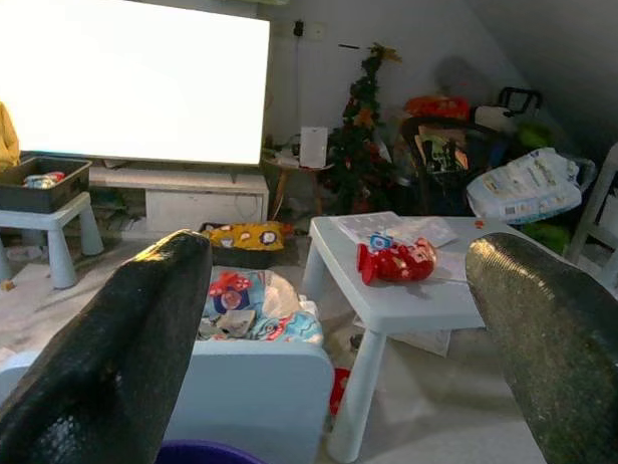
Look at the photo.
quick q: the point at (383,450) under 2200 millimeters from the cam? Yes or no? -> Yes
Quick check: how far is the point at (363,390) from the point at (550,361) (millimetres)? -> 948 millimeters
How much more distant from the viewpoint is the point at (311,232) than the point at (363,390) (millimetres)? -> 302 millimeters
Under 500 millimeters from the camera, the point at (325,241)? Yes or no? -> No
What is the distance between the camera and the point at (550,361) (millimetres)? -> 72 millimeters
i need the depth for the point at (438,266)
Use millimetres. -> 1088 millimeters
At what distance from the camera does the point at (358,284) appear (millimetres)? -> 968 millimeters
